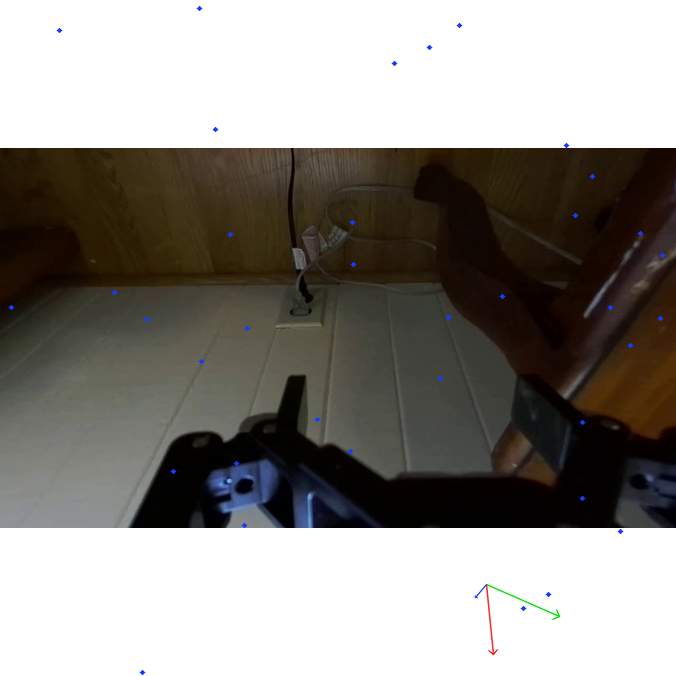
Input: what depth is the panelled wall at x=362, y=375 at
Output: About 46.9 cm.
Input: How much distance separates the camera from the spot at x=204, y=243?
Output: About 64.3 cm.
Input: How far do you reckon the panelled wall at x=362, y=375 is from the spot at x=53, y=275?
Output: About 60.2 cm.
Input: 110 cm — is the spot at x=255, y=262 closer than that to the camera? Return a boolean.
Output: True
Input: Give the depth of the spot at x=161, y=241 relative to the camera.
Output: About 64.7 cm.
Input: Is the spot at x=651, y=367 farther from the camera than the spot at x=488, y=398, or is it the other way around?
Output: The spot at x=488, y=398.
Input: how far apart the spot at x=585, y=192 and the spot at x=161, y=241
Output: About 66.8 cm.
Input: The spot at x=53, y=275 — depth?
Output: About 69.0 cm.
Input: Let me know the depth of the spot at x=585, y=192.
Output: About 57.5 cm.
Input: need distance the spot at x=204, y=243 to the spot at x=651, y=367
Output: About 61.6 cm.
